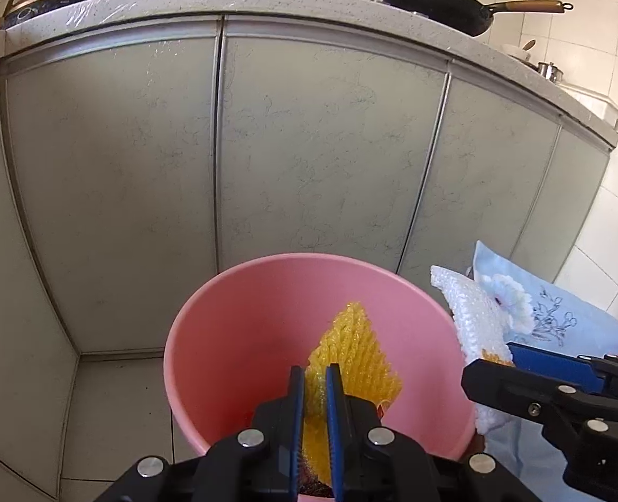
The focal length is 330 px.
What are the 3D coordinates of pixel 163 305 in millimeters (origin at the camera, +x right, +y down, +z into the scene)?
(-302, 105, 623)

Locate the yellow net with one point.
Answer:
(353, 353)

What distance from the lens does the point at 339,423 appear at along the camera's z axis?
8.0 centimetres

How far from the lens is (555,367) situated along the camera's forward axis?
0.116 metres

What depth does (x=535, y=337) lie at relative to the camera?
25.7 centimetres

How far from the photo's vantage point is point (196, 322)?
0.232m

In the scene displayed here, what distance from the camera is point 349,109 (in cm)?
51.0

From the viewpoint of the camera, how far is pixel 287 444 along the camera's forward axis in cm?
7.5

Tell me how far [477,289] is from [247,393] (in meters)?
0.263

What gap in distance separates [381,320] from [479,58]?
0.534 meters

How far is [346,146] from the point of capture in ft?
1.792

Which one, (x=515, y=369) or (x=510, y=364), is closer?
(x=515, y=369)

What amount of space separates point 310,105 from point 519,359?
471 mm

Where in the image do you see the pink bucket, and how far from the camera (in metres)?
(223,337), 0.270 metres

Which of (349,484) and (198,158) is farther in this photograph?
(198,158)

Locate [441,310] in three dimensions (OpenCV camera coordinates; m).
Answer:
(0.113, 0.049, 0.258)

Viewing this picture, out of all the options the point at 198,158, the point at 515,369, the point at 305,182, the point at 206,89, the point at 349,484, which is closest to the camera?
the point at 349,484

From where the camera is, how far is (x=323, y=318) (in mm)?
330

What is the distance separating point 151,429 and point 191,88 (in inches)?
25.42
